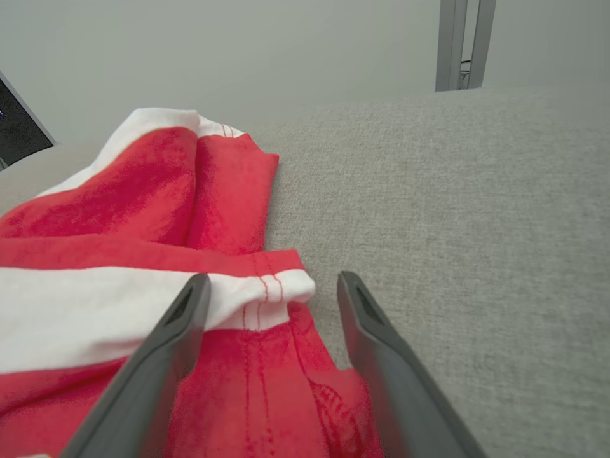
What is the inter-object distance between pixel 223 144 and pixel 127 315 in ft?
0.414

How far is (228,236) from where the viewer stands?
137 mm

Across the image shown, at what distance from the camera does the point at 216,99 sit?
582 millimetres

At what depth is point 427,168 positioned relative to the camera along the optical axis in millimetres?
174

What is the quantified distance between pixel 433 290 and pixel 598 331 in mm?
48

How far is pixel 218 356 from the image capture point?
0.099 m

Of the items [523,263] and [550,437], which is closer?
[550,437]

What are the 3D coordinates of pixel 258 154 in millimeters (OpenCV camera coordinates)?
(-29, -46, 193)

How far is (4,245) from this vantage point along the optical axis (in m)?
0.095

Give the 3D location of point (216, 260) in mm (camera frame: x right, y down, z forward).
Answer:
(-32, 11, 112)

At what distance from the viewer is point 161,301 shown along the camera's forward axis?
0.310 ft

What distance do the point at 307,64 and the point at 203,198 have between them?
434 mm

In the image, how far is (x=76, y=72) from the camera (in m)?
0.606

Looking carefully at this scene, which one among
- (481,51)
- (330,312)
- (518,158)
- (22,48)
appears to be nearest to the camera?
(330,312)

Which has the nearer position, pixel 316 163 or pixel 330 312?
pixel 330 312

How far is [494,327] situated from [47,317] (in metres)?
0.141

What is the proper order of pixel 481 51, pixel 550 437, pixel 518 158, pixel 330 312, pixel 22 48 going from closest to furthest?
pixel 550 437 < pixel 330 312 < pixel 518 158 < pixel 481 51 < pixel 22 48

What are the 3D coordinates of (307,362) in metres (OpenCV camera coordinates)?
(0.001, 0.042, 0.099)

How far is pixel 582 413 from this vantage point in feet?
0.294

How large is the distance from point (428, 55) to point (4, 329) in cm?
53.9

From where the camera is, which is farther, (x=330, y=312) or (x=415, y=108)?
(x=415, y=108)

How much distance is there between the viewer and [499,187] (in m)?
0.154

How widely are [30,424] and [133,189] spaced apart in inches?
3.48
